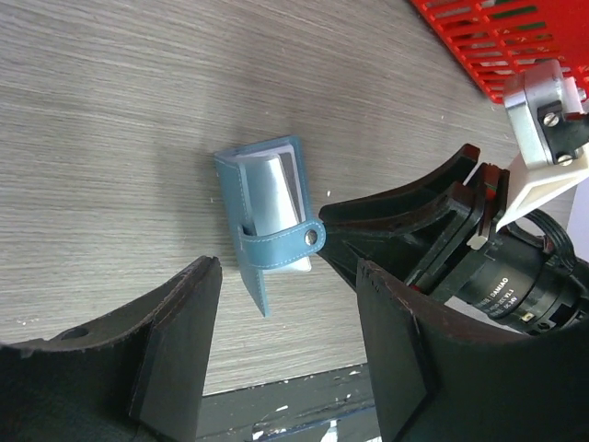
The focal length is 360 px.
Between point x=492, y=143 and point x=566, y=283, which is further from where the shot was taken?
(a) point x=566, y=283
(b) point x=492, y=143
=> b
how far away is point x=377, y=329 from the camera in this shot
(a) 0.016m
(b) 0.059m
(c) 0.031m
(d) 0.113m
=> d
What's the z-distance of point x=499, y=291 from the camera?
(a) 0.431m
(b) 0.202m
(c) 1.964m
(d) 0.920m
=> b
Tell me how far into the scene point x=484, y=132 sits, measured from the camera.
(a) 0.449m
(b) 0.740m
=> a
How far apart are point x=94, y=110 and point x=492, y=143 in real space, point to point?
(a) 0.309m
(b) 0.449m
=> b
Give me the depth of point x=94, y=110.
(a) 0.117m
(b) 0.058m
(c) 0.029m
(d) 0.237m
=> d
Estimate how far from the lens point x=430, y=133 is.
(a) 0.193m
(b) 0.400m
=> b
